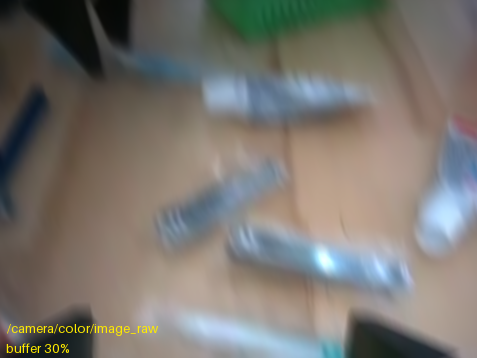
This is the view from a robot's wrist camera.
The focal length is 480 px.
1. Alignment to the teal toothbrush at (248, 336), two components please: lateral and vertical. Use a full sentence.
To aim the arm at the teal toothbrush at (248, 336), jog it 0.015 m right and 0.047 m down.
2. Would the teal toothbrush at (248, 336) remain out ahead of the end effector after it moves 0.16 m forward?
no
